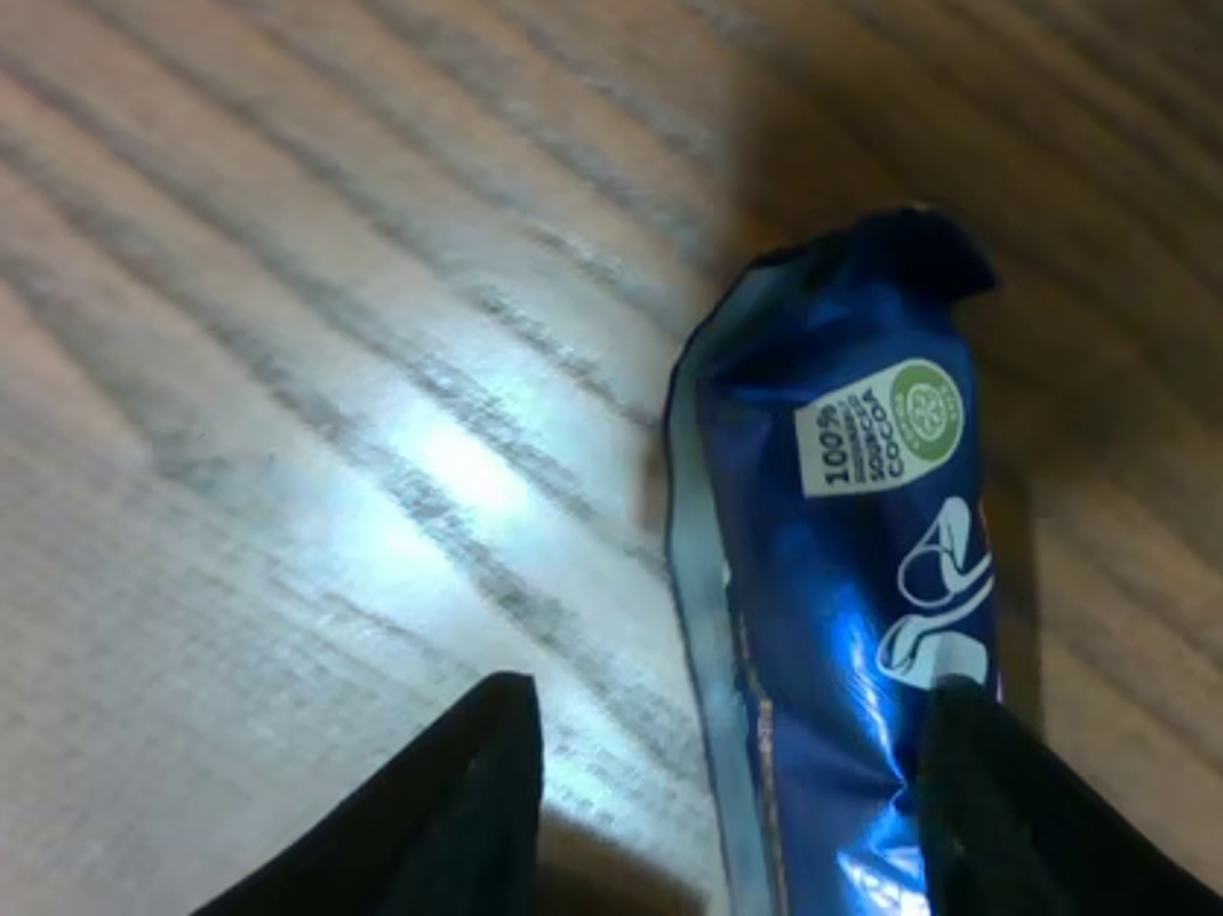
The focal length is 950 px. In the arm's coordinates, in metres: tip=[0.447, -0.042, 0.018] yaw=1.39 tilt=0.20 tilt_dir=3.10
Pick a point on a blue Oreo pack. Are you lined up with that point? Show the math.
Blue Oreo pack: pixel (826, 531)
Going straight down, the gripper lands at: (714, 679)
Gap right in the image ≈ 0.012 m
Gap up in the image ≈ 0.020 m
Image right, in the arm's axes = (cos(yaw), sin(yaw)) = (cos(1.39), sin(1.39)) = (0.180, 0.984)
Image up, in the arm's axes = (-sin(yaw), cos(yaw)) = (-0.984, 0.180)
Move = gap right · image right + gap up · image up = 0.012 · (0.180, 0.984) + 0.020 · (-0.984, 0.180) = (-0.018, 0.015) m
Goal = tip + move = (0.447, -0.042) + (-0.018, 0.015) = (0.429, -0.027) m
Length of the move = √((-0.018)² + 0.015²) = 0.023 m
Lined up (within 0.02 m)? 0.023 ≥ 0.02, so no
